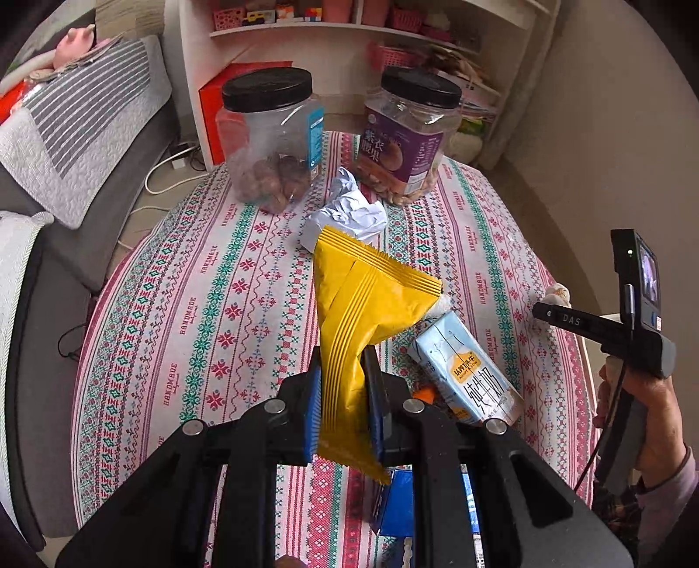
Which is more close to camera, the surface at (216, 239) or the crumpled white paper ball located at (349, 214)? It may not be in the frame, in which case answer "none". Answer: Between the surface at (216, 239) and the crumpled white paper ball located at (349, 214), the one that comes first in depth is the crumpled white paper ball located at (349, 214).
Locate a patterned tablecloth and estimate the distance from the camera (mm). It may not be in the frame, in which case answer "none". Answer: (209, 297), 248 millimeters
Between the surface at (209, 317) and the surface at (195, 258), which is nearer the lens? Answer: Of the surface at (209, 317) and the surface at (195, 258), the one nearer the lens is the surface at (209, 317).
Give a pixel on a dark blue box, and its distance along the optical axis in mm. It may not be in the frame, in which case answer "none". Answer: (397, 502), 142 millimeters
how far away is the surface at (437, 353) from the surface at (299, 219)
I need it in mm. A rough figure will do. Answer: The surface at (299, 219) and the surface at (437, 353) are 214 millimeters apart.
